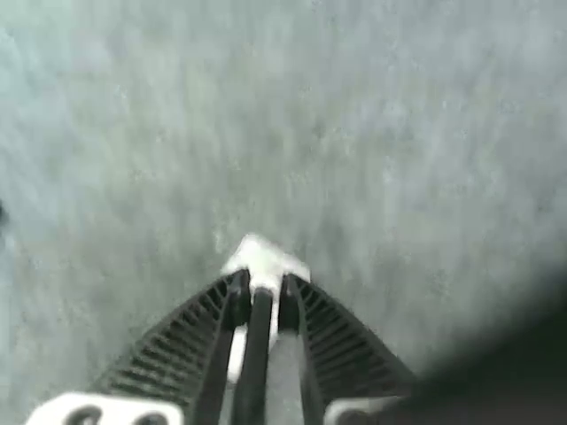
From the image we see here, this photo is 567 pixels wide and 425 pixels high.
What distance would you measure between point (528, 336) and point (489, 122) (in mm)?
89

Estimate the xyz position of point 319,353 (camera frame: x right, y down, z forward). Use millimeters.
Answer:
(6, 33, 93)

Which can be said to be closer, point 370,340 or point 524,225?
point 370,340

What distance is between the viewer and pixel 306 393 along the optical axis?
0.086 metres

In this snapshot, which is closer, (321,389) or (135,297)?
(321,389)

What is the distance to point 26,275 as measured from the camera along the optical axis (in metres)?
0.178

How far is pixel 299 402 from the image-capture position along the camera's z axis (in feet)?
0.529

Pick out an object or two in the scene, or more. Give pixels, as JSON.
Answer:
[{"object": "black cable", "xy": [254, 345]}]

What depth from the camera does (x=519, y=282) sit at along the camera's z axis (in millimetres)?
161

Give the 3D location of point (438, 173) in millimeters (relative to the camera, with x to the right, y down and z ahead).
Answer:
(62, -17, 170)

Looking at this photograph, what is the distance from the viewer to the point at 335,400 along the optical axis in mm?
78

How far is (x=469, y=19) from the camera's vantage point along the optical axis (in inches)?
7.09

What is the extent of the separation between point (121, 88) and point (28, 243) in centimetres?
8.2

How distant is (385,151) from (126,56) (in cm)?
13.0

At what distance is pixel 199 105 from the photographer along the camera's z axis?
0.184 m

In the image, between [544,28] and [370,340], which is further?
[544,28]

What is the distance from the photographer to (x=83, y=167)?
18.3 centimetres

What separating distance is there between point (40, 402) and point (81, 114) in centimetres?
12.8
